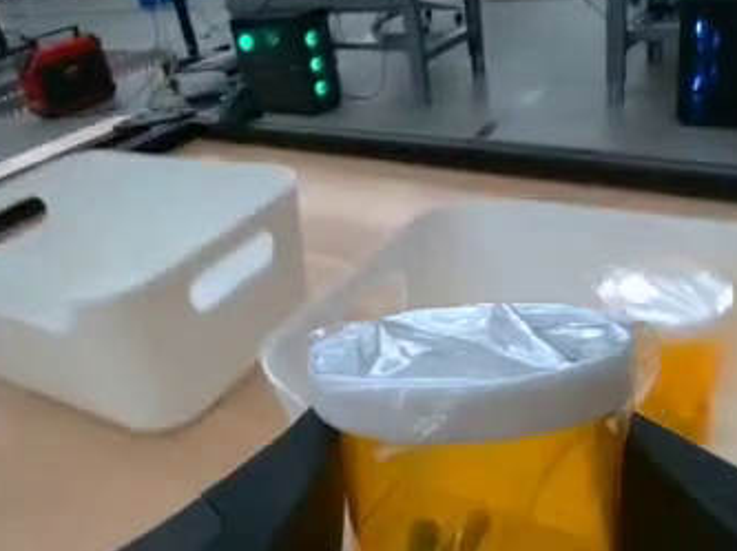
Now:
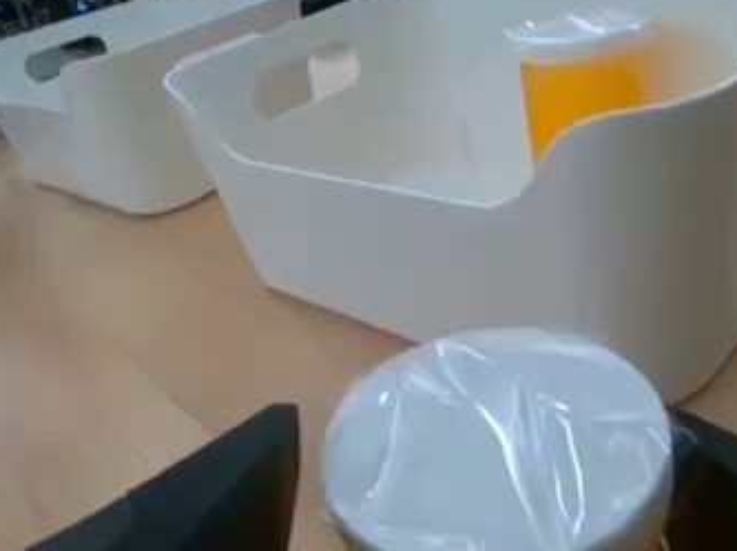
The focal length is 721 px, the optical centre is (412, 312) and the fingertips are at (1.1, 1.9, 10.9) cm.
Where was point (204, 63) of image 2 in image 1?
[295, 334]
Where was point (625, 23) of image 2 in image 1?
[718, 294]
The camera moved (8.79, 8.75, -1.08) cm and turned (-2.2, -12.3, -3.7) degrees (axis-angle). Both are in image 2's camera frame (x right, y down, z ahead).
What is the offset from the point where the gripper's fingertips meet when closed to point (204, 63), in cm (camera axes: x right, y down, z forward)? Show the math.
In image 1: (295, 334)
Lens distortion: small
Corrected for the turn = (295, 334) rotated by (2.2, 12.3, 3.7) degrees = (450, 304)
Shift in x = 450 − 204 = 246 px
Pixels from centre = 450 − 412 = 38 px
Depth = (focal length × move right − pixels from centre × move ahead) / shift = (721 × 8.79 − 38 × (-1.08)) / 246 = (6337.59 − (-41.04)) / 246 = 6378.63 / 246 = 25.9 cm
Right of the camera = (x − centre x) × depth / focal length = (204 − 412) × 25.9 / 721 = -7.5 cm
Down from the camera = (y − centre y) × depth / focal length = (63 − 312) × 25.9 / 721 = -8.9 cm
From the fingertips = (right, down, depth) − fingertips = (-7.5, -8.9, 25.9) − (1.1, 1.9, 10.9) = (-8.6, -10.8, 15.0) cm
Would the fingertips close on that exact spot? no
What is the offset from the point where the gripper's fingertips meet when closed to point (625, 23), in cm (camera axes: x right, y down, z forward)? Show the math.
In image 1: (718, 294)
Lens distortion: small
Corrected for the turn = (718, 294) rotated by (2.2, 12.3, 3.7) degrees = (924, 290)
Shift in x = 924 − 625 = 299 px
Pixels from centre = 924 − 412 = 512 px
Depth = (focal length × move right − pixels from centre × move ahead) / shift = (721 × 8.79 − 512 × (-1.08)) / 299 = (6337.59 − (-552.96)) / 299 = 6890.55 / 299 = 23.0 cm
Right of the camera = (x − centre x) × depth / focal length = (625 − 412) × 23.0 / 721 = 6.8 cm
Down from the camera = (y − centre y) × depth / focal length = (23 − 312) × 23.0 / 721 = -9.2 cm
From the fingertips = (right, down, depth) − fingertips = (6.8, -9.2, 23.0) − (1.1, 1.9, 10.9) = (5.7, -11.1, 12.1) cm
Would the fingertips close on that exact spot? no
